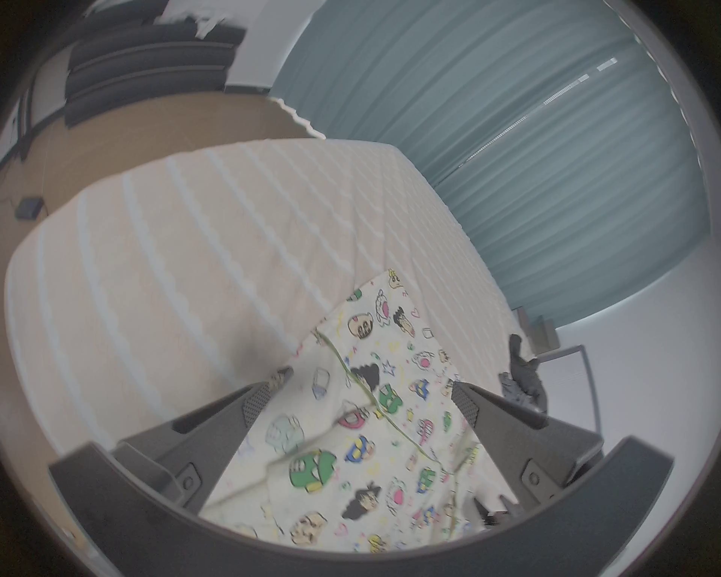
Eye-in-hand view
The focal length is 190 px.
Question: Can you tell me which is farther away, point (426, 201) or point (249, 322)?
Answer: point (426, 201)

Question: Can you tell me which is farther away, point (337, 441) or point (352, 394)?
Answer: point (352, 394)

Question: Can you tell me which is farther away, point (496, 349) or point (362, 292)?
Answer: point (496, 349)

